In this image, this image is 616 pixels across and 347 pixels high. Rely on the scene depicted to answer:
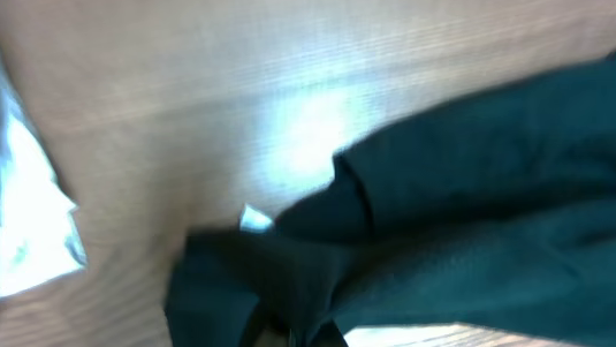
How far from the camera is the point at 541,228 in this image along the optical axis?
30.0 centimetres

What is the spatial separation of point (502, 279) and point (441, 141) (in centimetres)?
11.9

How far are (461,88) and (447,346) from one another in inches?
8.55

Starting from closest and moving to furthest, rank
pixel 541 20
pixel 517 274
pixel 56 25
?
pixel 56 25 < pixel 517 274 < pixel 541 20

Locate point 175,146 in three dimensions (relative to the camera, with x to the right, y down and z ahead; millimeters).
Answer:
(-100, -20, 282)

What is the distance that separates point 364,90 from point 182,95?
14.1 cm

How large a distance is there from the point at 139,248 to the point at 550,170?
0.338 metres

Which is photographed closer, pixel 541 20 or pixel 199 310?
pixel 199 310

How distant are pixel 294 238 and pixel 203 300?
83 mm

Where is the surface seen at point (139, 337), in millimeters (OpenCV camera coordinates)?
(-128, 124, 277)

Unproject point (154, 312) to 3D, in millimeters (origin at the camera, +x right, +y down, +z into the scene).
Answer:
(-117, 106, 278)

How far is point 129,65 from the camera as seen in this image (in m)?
0.278

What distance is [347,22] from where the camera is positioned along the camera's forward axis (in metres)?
0.301

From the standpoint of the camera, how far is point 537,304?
0.308 meters

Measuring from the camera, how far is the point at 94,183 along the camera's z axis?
27.3 centimetres

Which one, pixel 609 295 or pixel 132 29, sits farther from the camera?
pixel 609 295

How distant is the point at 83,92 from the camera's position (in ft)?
0.896

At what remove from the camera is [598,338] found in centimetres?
32.3

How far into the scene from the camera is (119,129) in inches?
10.88

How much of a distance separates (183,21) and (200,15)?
14mm

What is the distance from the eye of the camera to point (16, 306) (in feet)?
0.868

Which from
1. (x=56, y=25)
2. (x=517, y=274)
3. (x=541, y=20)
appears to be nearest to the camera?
(x=56, y=25)
